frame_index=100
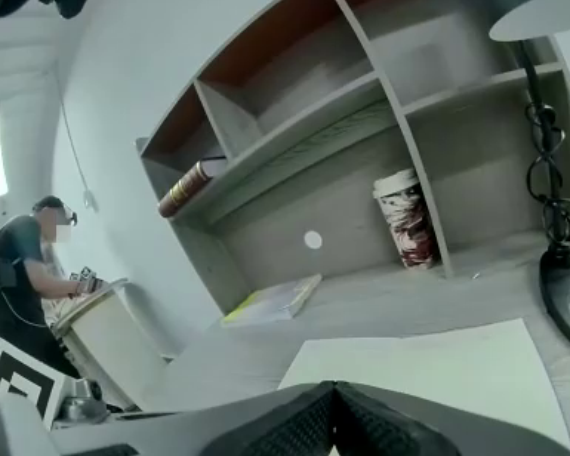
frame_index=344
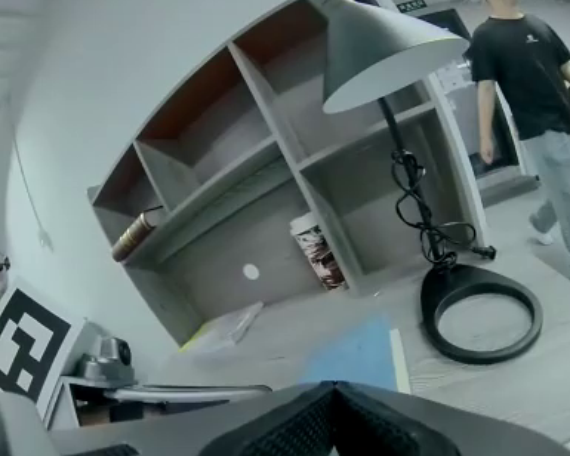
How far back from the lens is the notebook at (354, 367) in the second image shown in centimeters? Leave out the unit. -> 23.7
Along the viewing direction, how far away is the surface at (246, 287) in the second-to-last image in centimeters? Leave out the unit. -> 74.0
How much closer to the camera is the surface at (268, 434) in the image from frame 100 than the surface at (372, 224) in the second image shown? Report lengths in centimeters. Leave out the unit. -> 44.1
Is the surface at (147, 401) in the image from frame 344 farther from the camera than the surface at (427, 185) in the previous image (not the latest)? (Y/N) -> N.
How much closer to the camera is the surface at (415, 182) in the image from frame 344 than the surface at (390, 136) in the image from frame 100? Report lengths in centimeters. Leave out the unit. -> 12.4
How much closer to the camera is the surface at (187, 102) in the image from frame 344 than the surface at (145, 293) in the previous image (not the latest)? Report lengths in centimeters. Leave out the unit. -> 76.9
